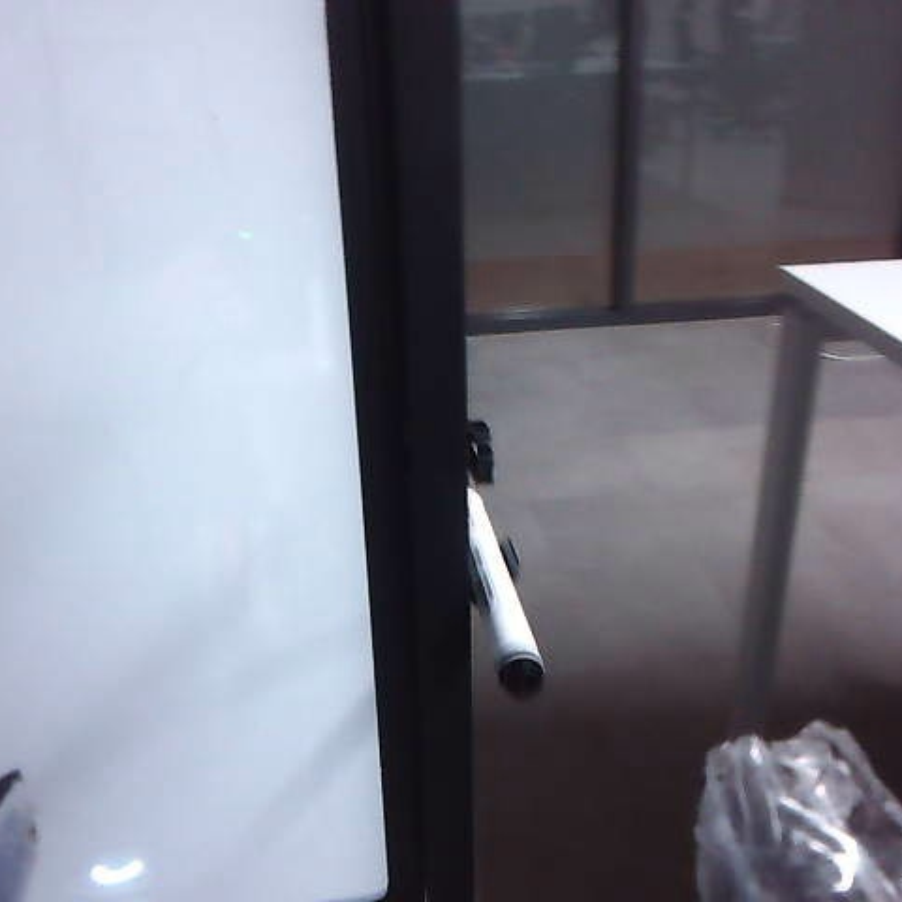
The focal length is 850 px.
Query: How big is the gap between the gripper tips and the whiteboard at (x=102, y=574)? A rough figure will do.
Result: 245 millimetres
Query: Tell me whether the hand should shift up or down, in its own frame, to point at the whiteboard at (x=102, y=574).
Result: down
